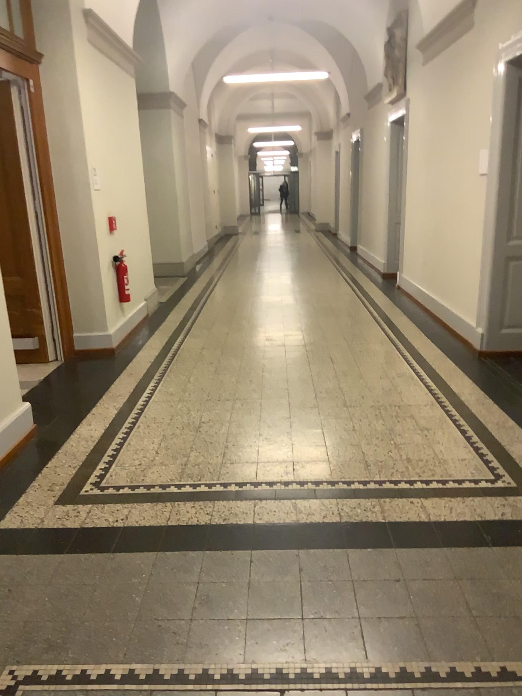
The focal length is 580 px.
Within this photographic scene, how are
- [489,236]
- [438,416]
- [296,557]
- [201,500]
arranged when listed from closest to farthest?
1. [296,557]
2. [201,500]
3. [438,416]
4. [489,236]

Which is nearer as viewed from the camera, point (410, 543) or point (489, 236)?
point (410, 543)

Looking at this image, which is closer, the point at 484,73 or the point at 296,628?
the point at 296,628

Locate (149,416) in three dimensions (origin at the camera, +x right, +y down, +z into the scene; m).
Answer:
(-0.75, 0.52, 3.94)

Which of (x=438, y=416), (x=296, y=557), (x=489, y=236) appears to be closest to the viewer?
(x=296, y=557)

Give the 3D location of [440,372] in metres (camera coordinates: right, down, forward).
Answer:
(1.44, 0.26, 4.58)

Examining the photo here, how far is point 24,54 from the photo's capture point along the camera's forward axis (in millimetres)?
4281

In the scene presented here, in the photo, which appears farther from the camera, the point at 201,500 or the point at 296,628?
the point at 201,500

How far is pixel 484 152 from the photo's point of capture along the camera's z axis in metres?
4.63

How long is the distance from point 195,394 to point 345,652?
103 inches

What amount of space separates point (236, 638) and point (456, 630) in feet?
2.48

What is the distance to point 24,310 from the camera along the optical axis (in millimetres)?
3859

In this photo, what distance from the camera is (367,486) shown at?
116 inches

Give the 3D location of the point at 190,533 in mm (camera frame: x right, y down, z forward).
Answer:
(-314, 870, 2602)

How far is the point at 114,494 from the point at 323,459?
1.15 metres

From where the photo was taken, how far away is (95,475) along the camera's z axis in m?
3.15

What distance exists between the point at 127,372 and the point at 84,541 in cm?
240

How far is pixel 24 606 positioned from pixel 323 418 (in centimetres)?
216

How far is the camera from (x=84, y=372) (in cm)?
484

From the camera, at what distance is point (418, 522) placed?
8.59ft

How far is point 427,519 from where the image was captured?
2.63 metres

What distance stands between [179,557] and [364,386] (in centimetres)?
234

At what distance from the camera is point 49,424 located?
3797 mm
